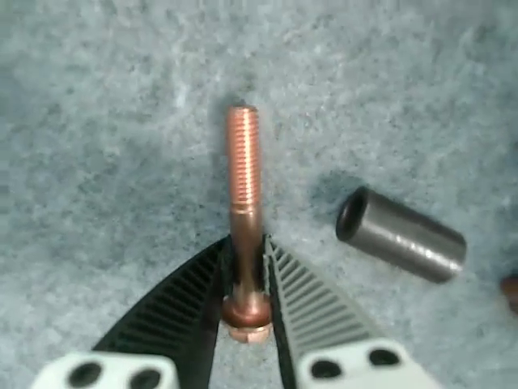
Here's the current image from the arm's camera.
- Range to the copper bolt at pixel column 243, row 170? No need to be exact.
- about 10 cm
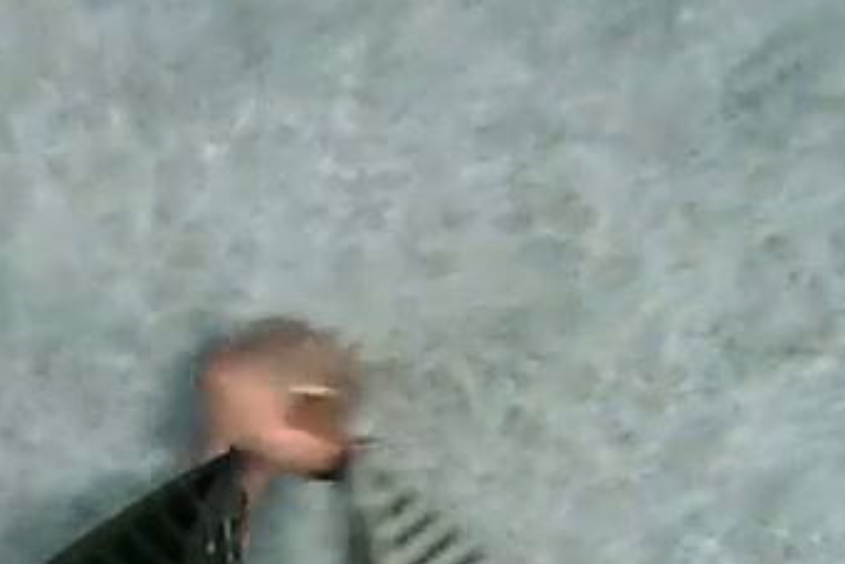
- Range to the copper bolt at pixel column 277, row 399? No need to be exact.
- about 12 cm
